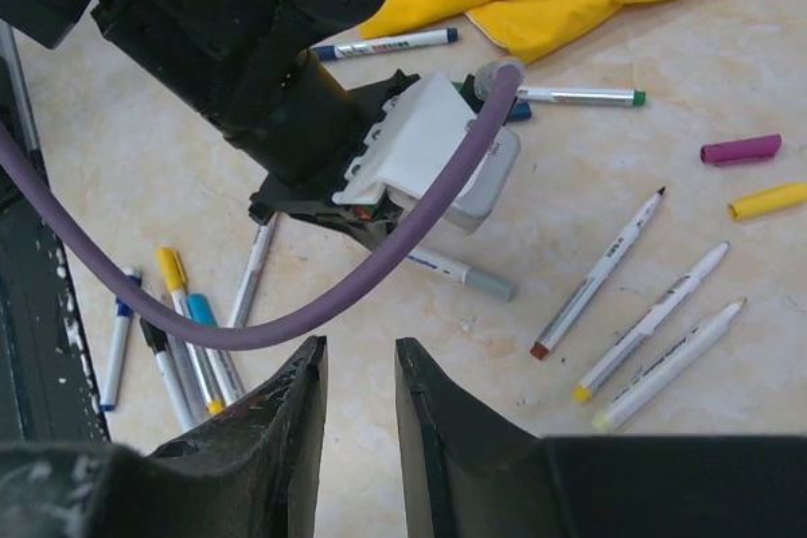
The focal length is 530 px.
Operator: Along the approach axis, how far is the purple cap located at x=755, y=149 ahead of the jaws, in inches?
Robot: 7.1in
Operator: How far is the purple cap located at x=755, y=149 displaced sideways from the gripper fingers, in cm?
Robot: 23.5cm to the right
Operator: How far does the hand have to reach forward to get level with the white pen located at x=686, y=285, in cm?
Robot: 11.0cm
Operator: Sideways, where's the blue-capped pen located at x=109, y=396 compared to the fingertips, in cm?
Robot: 19.3cm to the left
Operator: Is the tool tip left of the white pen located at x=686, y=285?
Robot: yes
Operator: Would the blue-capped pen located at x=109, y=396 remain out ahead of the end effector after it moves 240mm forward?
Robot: no
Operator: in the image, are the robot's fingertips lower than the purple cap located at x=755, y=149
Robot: yes
